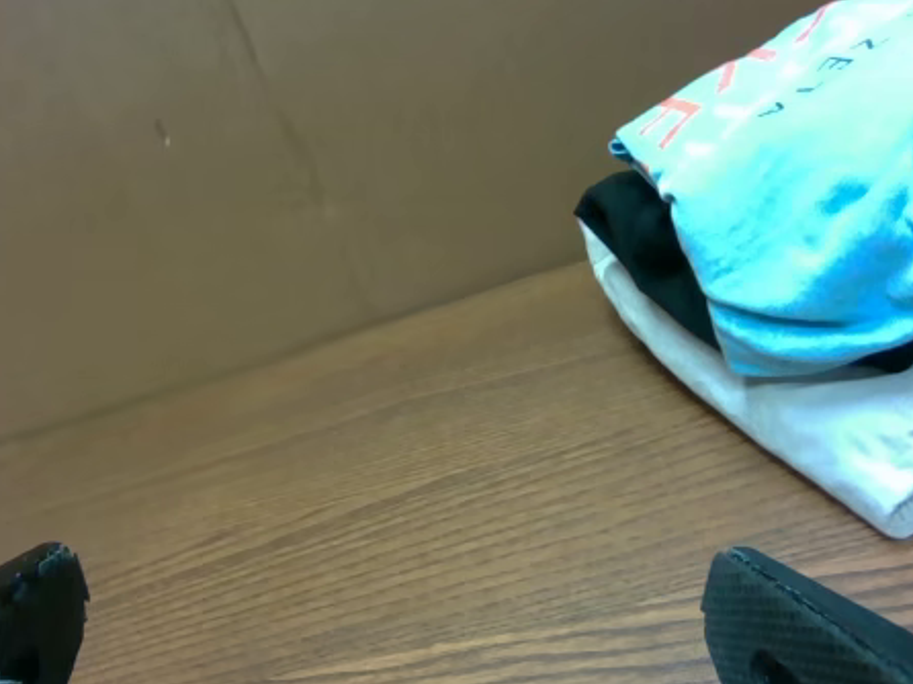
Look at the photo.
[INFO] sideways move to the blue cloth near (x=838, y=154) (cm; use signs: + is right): 17.6
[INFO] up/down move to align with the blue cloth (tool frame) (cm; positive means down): -2.8
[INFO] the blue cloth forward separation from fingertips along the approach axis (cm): 19.9
